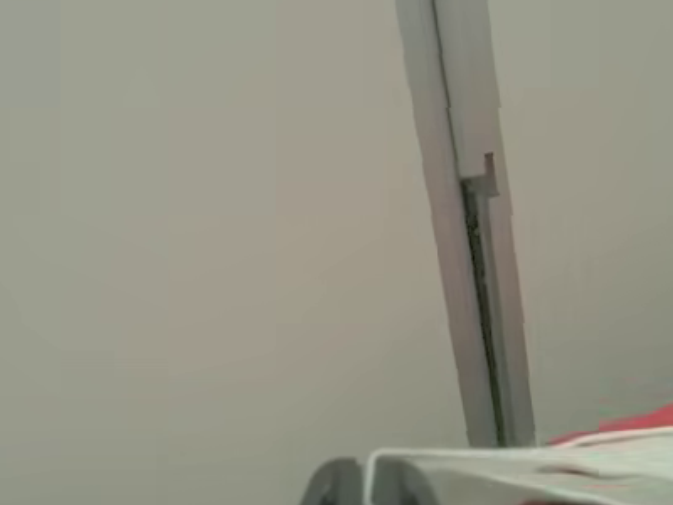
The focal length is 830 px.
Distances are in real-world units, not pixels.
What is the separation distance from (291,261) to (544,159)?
0.702ft

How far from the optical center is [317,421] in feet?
2.183

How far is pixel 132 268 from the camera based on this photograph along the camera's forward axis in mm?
616

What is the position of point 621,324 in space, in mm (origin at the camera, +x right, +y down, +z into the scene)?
(246, 60, 704)

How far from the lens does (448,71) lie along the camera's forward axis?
0.654m

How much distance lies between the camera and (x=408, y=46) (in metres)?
0.643

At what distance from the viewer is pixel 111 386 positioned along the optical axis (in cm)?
62.3

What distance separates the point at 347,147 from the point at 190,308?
0.549 feet

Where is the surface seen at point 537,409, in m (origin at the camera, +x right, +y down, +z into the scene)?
(0.175, 0.135, 0.701)

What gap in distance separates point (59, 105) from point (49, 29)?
0.154 feet

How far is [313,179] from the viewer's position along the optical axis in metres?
0.639

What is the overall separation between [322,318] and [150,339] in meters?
0.132

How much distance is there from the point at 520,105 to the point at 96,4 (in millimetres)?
308

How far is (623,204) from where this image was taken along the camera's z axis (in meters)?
0.687

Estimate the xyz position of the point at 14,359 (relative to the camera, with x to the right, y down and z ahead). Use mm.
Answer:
(-233, 78, 604)

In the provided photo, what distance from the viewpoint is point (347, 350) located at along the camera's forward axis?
664mm

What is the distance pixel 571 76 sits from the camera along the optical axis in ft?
2.173

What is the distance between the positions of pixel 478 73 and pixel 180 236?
25.3 centimetres
